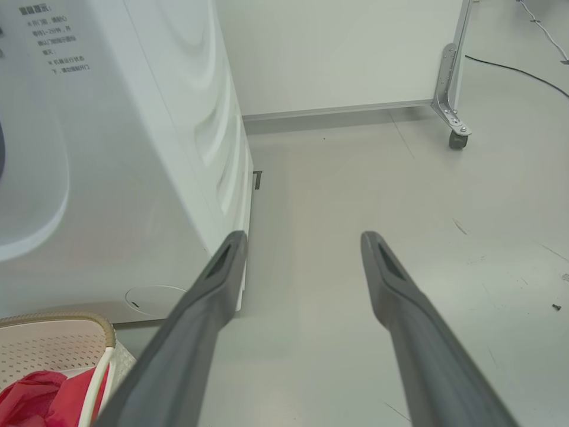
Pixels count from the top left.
Need depth of the surface at column 414, row 369 from the camera.
6.3 cm.
Give the depth of the surface at column 367, row 105 relative to the camera.
88.0 cm.
Depth estimate for the surface at column 329, row 389, please.
41.4 cm.
the depth at the surface at column 550, row 168?
70.6 cm.
Of the surface at column 35, row 62 and the surface at column 444, row 191, is the latter farther from the camera?
Yes.
i need the depth for the surface at column 401, row 152
81.6 cm.
